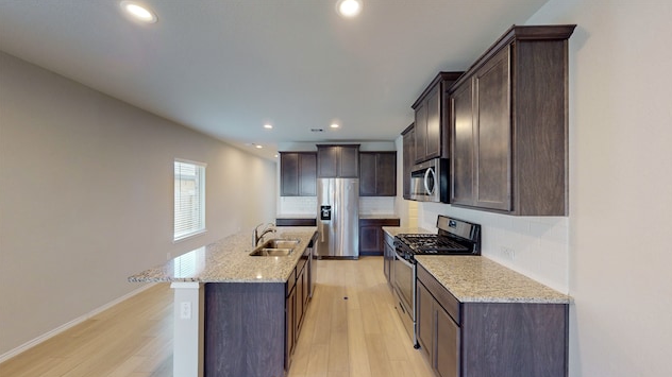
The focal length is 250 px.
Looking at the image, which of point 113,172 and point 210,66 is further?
point 113,172

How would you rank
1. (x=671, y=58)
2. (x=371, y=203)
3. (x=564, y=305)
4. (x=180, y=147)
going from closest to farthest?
(x=671, y=58) < (x=564, y=305) < (x=180, y=147) < (x=371, y=203)

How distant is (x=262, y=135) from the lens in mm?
5216

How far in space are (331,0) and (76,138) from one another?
10.4 ft

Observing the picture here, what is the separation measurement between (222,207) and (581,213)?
21.0ft

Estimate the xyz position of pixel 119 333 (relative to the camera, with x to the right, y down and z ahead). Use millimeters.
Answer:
(-2225, 1497, 2584)

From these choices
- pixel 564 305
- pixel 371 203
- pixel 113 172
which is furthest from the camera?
pixel 371 203

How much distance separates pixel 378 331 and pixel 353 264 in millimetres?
2399

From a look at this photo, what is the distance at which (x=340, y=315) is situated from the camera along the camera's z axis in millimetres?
2992

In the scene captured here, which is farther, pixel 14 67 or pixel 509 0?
pixel 14 67

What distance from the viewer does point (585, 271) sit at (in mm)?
1336

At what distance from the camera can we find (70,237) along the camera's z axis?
271 centimetres

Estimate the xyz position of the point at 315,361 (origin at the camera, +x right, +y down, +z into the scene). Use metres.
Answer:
(-0.18, 1.52, 2.20)

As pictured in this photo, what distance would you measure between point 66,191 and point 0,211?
1.80 feet

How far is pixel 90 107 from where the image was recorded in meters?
2.93

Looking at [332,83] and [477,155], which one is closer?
[477,155]

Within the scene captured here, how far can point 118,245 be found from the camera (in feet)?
10.7

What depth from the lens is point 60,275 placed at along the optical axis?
2582 mm

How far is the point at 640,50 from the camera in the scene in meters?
1.08

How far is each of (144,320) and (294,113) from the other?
3.14 meters

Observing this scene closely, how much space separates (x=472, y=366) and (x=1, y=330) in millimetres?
3703

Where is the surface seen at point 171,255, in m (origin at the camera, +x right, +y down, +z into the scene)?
(-2.78, 1.13, 4.25)

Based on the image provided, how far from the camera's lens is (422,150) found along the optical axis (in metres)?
2.86
